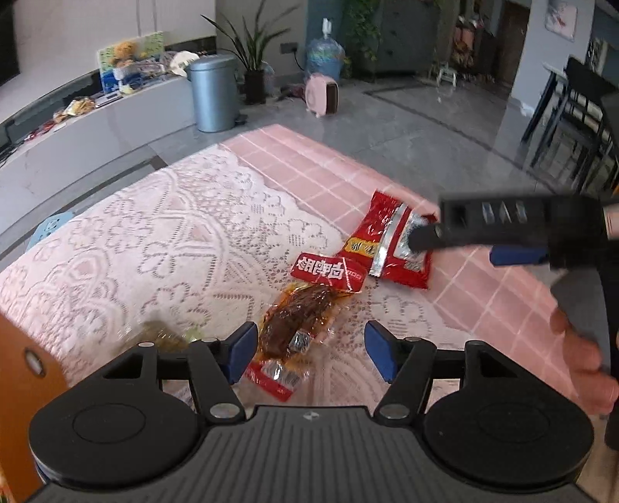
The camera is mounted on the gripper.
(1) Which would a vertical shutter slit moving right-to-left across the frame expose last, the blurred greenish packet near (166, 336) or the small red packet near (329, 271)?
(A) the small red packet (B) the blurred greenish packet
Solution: B
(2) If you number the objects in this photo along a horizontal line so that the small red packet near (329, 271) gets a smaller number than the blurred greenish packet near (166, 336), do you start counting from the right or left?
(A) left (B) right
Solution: B
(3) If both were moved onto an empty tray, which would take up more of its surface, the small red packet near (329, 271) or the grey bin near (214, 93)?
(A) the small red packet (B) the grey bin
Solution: B
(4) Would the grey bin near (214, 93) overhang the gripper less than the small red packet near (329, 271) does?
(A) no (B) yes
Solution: A
